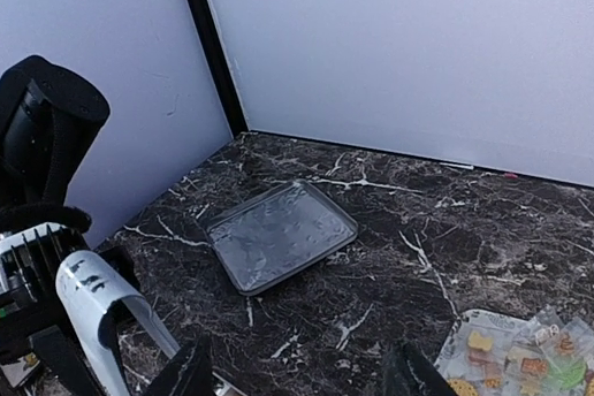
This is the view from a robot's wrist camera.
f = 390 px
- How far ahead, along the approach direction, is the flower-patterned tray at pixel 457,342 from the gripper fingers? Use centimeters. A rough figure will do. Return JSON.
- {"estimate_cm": 17}
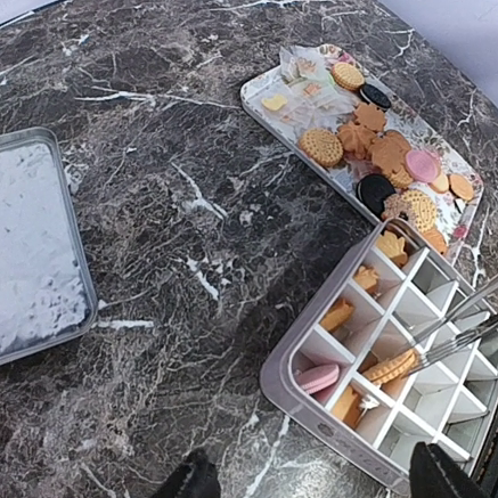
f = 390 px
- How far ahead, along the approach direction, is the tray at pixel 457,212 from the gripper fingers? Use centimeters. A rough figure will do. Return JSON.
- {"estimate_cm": 39}
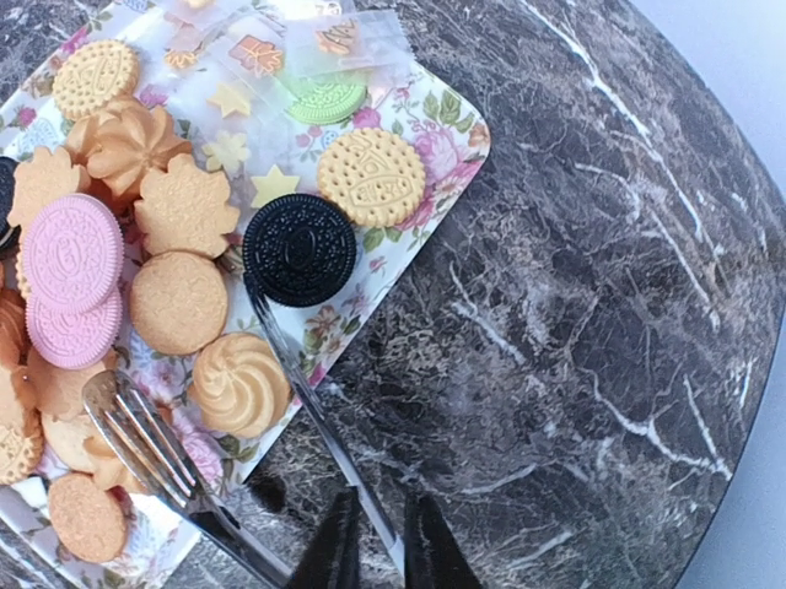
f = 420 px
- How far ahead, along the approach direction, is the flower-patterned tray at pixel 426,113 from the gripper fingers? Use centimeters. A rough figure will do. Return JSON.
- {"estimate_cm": 15}
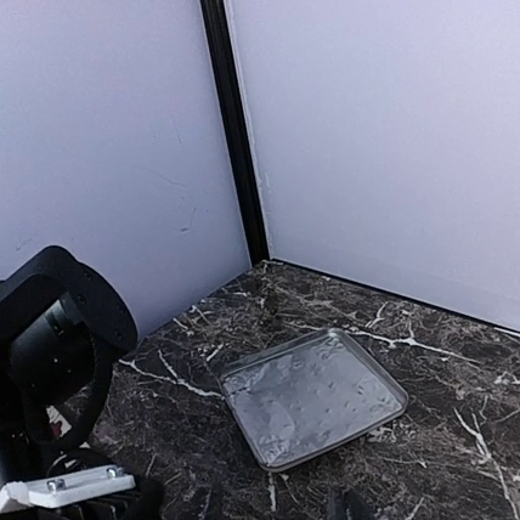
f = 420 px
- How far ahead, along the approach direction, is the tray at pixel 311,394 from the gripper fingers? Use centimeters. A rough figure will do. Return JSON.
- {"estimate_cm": 33}
